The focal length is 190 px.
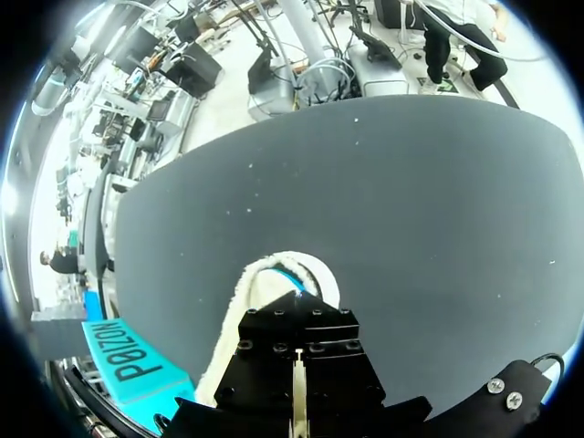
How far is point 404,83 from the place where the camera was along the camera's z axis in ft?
1.899

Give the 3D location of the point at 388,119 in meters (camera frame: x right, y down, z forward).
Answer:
(0.091, -0.105, 0.158)

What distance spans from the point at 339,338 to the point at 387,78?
36.39 inches

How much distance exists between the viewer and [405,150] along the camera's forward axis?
15.0cm

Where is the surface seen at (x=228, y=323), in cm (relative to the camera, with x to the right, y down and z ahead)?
(-5.0, 7.2, 12.1)

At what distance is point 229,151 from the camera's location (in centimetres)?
22.7

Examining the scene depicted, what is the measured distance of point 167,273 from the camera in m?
0.248

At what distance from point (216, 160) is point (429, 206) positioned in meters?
0.252

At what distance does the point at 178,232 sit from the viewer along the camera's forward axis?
0.246 meters

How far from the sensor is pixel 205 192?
232 mm

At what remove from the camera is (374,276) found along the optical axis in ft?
0.485

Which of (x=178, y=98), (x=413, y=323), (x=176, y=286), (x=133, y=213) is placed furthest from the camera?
(x=178, y=98)

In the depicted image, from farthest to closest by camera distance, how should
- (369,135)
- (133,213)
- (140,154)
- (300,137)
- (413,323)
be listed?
(140,154)
(133,213)
(300,137)
(369,135)
(413,323)

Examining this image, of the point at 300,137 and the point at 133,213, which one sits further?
the point at 133,213

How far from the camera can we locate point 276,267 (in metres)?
0.132

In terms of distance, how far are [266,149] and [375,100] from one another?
13.4 centimetres

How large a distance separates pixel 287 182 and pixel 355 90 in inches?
36.23

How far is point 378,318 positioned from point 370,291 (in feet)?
0.085

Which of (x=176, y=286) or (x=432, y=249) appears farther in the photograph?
(x=176, y=286)

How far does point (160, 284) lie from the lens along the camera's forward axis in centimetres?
25.6

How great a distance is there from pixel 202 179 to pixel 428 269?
283 millimetres

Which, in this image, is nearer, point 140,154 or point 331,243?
point 331,243

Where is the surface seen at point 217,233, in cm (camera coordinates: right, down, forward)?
(-9.4, 1.1, 21.4)
